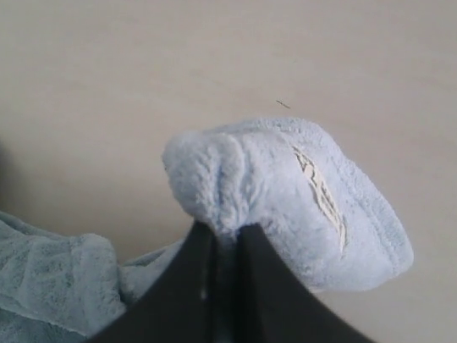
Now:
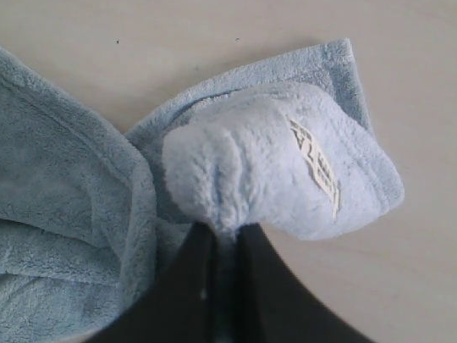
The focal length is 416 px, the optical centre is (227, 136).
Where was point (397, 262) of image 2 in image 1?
out of view
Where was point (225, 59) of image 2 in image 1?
hidden
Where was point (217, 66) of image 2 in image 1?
hidden
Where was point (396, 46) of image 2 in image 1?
[411, 179]
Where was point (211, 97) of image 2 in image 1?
hidden
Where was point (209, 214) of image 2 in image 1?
moved
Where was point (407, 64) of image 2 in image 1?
[422, 196]
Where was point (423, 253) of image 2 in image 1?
out of view
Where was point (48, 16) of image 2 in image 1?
[112, 145]
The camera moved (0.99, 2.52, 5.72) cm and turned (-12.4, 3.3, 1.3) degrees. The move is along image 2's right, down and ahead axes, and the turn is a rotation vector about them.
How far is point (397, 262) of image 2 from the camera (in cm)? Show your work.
Match in image 1: out of view, so can't triangulate
Depth: about 31.0 cm
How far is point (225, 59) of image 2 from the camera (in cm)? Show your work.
Match in image 1: hidden, so can't triangulate
Depth: about 36.3 cm
